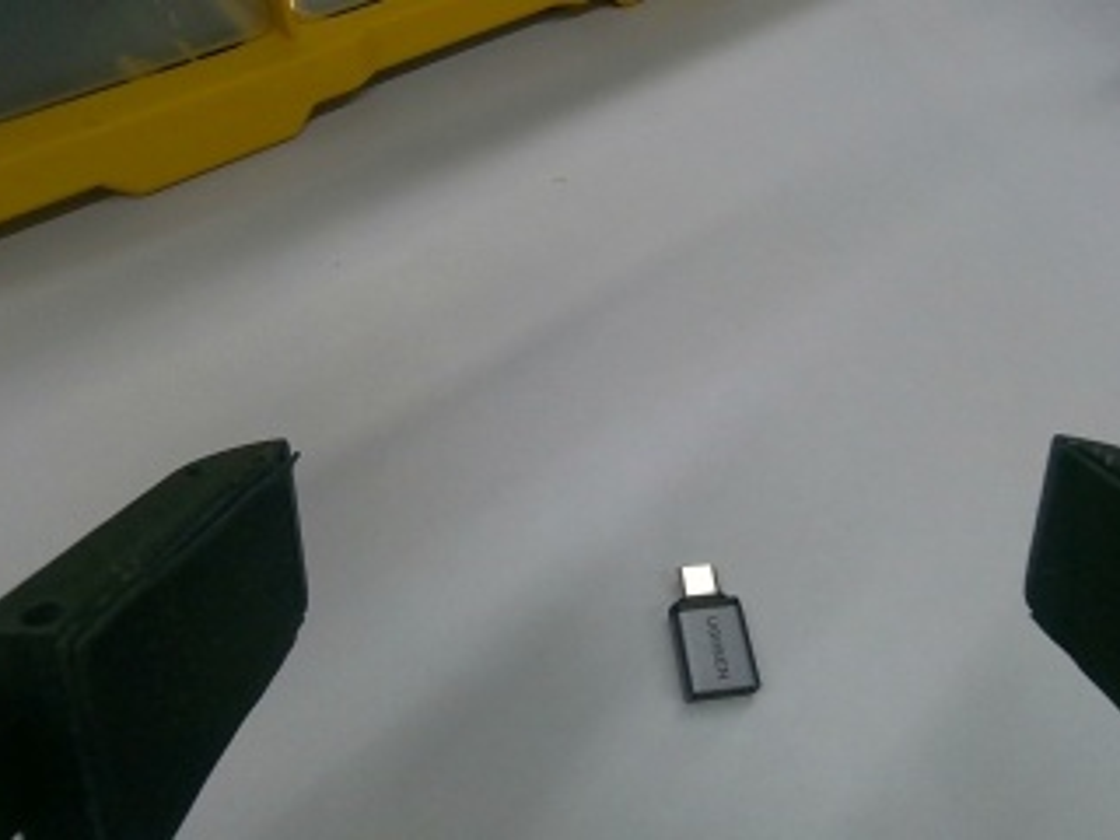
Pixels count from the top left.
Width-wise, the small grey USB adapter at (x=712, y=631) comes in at 13 mm.
